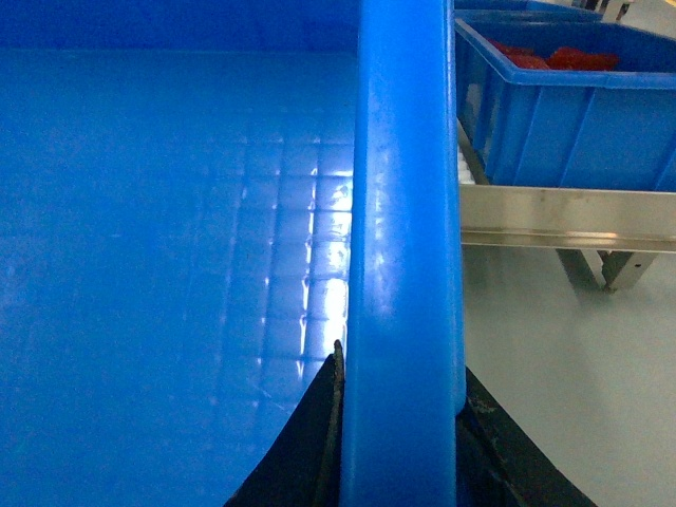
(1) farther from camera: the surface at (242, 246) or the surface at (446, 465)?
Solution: the surface at (242, 246)
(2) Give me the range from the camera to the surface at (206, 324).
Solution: roughly 224 mm
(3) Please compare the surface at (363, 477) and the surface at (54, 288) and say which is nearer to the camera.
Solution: the surface at (363, 477)
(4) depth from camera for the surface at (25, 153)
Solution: roughly 266 mm
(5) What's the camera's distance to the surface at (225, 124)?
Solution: roughly 267 mm
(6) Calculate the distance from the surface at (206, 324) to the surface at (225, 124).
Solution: roughly 128 mm
